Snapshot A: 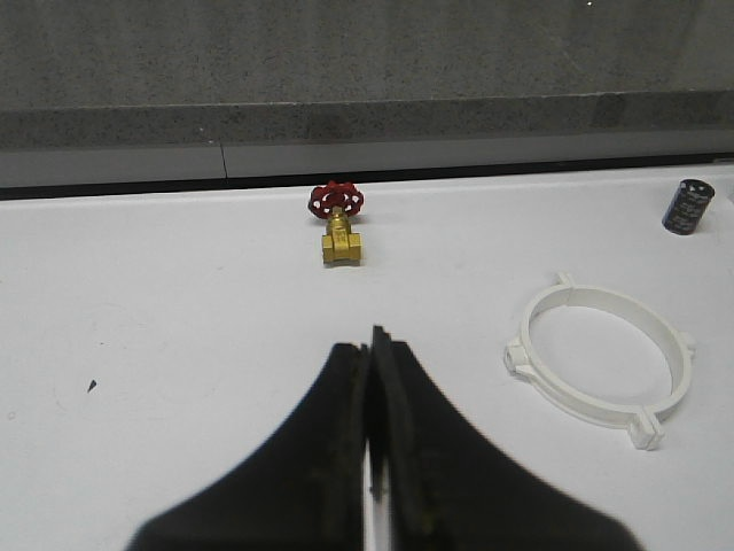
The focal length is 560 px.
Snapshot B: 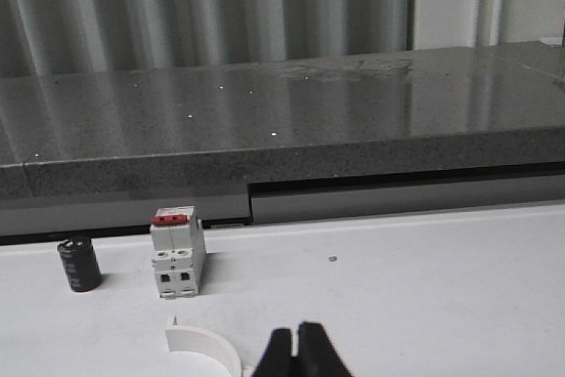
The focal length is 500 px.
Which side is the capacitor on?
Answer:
left
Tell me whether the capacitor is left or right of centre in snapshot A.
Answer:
right
